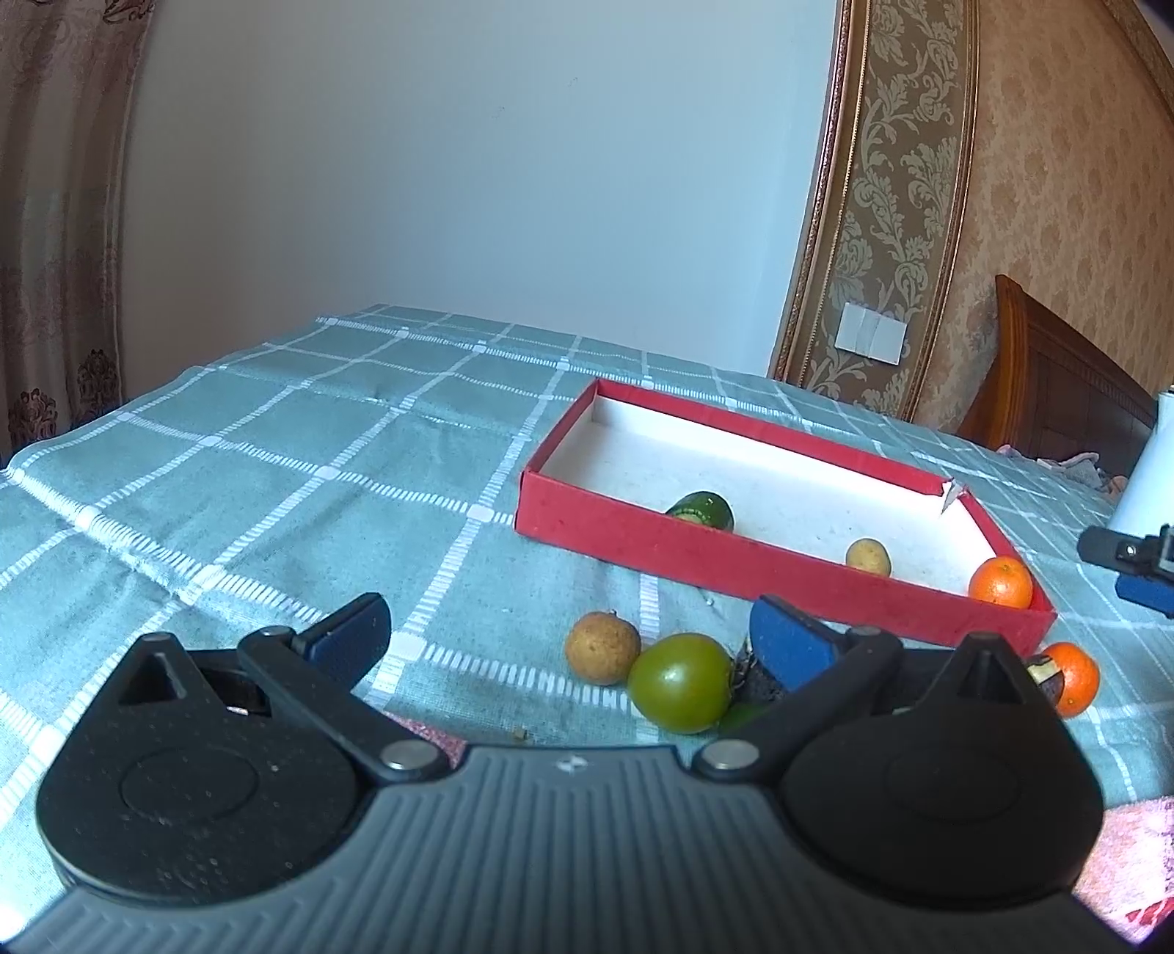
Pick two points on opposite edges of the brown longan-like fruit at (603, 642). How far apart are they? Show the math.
True size ≈ 2.6 cm
Edge pixels: (584, 682), (617, 616)
Size in pixels = √((617 - 584)² + (682 - 616)²) = 74 px
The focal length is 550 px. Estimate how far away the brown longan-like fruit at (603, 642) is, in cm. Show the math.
Depth = focal length × true size / size in pixels = 550 × 2.6 / 74 = 19.3 cm
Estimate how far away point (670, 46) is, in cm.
71.0
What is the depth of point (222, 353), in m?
0.83
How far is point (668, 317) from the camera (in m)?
0.91
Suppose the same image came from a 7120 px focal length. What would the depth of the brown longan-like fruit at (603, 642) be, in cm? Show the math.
Depth = focal length × true size / size in pixels = 7120 × 2.6 / 74 = 250.2 cm
